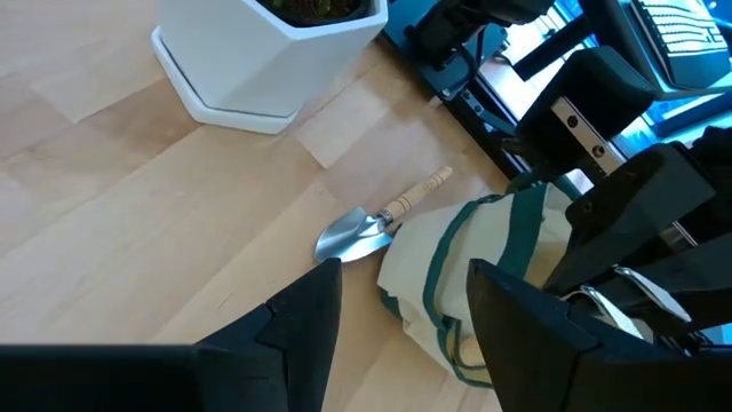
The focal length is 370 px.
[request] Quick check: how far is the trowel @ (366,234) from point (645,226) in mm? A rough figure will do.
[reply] 221 mm
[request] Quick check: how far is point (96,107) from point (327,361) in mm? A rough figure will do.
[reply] 275 mm
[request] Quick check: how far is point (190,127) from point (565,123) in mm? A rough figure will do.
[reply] 263 mm
